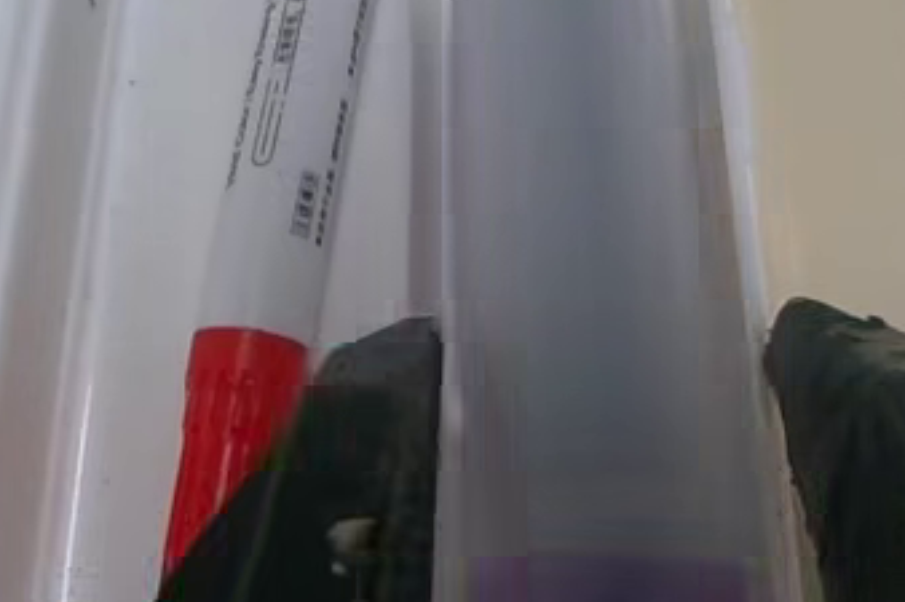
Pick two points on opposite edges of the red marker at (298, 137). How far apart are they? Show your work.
Physical span: about 1.3 cm
Edges: (239, 125), (346, 147)
Span in the image = sqrt((346 - 239)^2 + (147 - 125)^2) = 109 px
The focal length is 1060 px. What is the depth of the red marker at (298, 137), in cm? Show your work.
Distance = focal length * physical span / span in the image = 1060 * 1.3 / 109 = 12.6 cm
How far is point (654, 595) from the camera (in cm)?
10.3
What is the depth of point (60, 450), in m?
0.12
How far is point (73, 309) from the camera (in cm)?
13.1
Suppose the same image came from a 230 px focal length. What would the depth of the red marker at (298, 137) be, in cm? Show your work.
Distance = focal length * physical span / span in the image = 230 * 1.3 / 109 = 2.7 cm
